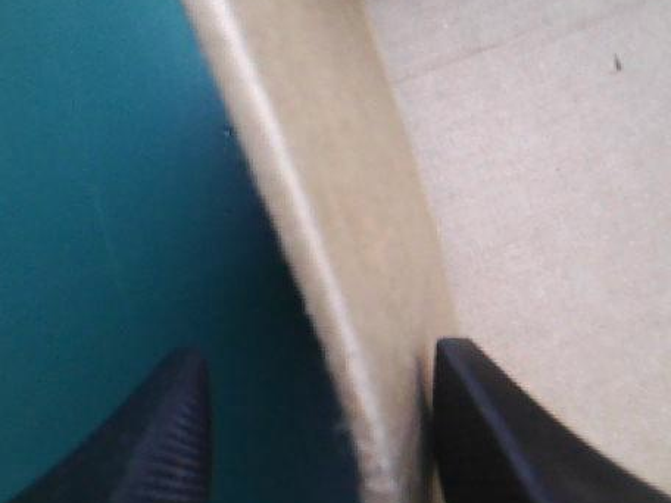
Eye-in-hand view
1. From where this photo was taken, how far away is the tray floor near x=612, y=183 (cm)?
19.9 centimeters
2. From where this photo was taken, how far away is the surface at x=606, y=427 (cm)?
20.6 centimeters
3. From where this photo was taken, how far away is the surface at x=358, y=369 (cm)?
8.8 centimeters
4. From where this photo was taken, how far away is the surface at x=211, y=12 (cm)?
7.9 centimeters
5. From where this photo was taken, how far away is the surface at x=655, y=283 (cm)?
20.2 centimeters
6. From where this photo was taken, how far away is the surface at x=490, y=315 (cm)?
20.2 centimeters
